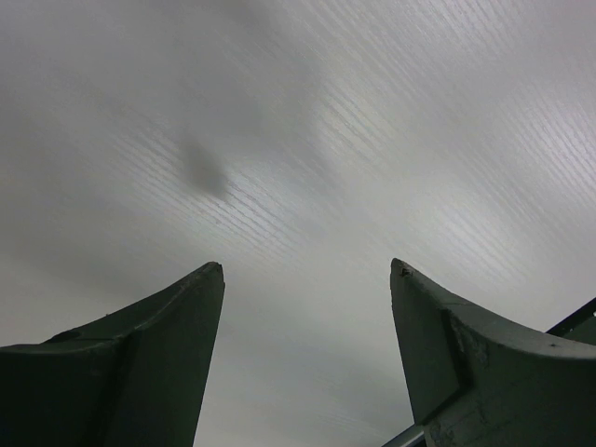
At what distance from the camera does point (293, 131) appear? ~6.5 inches
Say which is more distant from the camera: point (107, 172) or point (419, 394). point (107, 172)
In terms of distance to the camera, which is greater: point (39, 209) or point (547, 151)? point (547, 151)
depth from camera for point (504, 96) ~6.7 inches
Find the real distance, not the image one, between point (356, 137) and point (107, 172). ~4.5 inches
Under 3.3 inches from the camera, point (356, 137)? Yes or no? no
